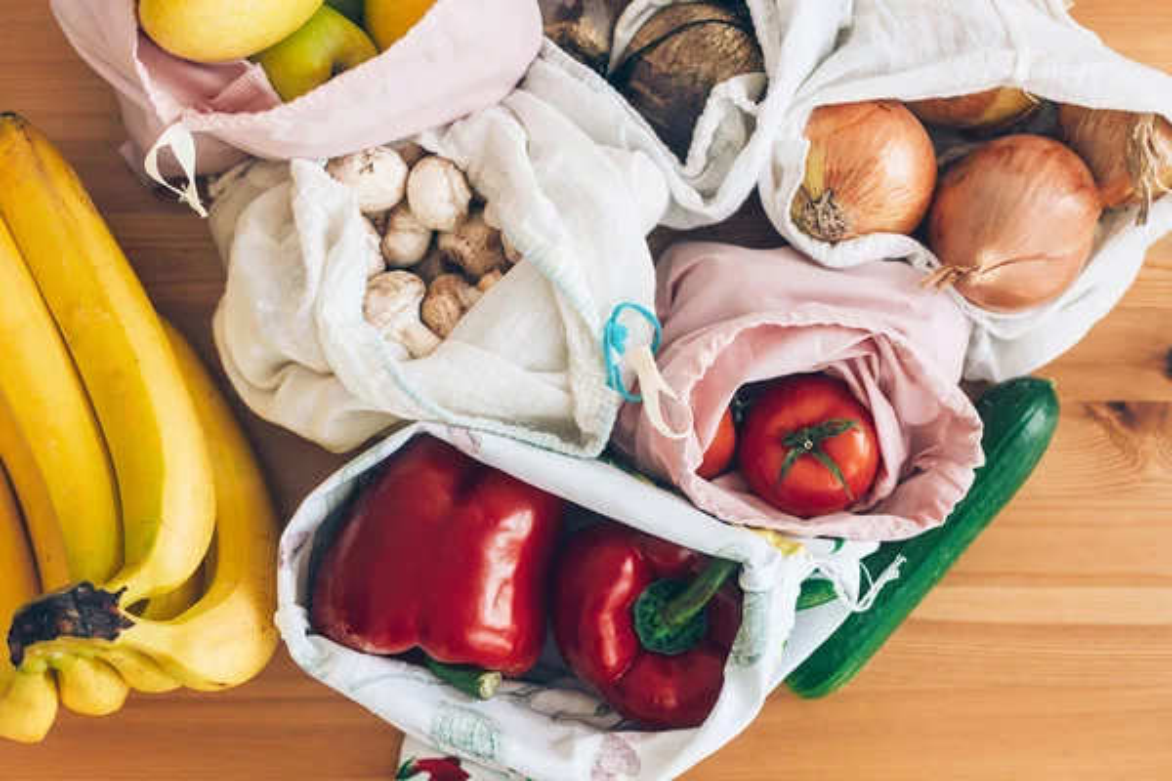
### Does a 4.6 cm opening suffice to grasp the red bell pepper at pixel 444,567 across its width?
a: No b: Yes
a

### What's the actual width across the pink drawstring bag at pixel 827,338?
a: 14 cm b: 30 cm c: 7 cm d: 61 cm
a

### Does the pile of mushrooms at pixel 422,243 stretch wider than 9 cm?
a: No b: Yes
a

